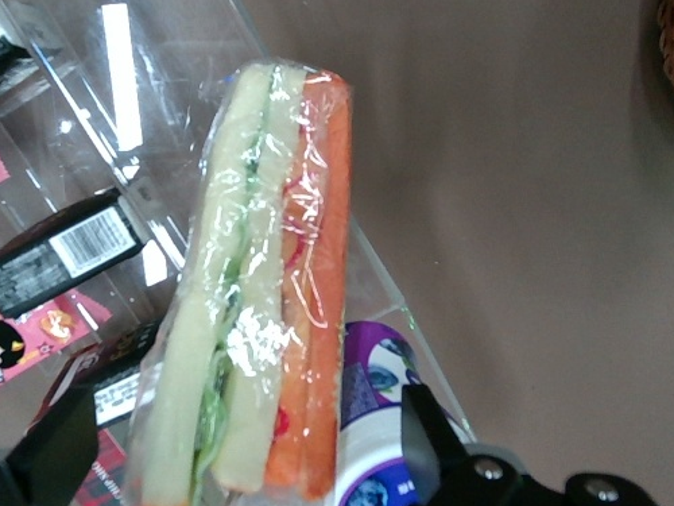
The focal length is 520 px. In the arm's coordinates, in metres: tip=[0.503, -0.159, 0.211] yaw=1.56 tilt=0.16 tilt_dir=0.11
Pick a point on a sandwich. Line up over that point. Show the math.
Sandwich: at (254, 305)
Spot straight below the gripper: (254, 389)
Gap right in the picture ~ 0.002 m
Gap up in the picture ~ 0.030 m
Picture right, in the arm's axes = (cos(yaw), sin(yaw)) = (cos(1.56), sin(1.56)) = (0.011, 1.000)
Picture up, in the arm's axes = (-sin(yaw), cos(yaw)) = (-1.000, 0.011)
Move = gap right * picture right + gap up * picture up = 0.002 * (0.011, 1.000) + 0.030 * (-1.000, 0.011) = (-0.030, 0.002) m
New position = tip + move = (0.503, -0.159) + (-0.030, 0.002) = (0.473, -0.157) m
Distance to move = sqrt((-0.030)**2 + 0.002**2) = 0.030 m
Already lined up (within 0.02 m)? 0.030 >= 0.02, so no
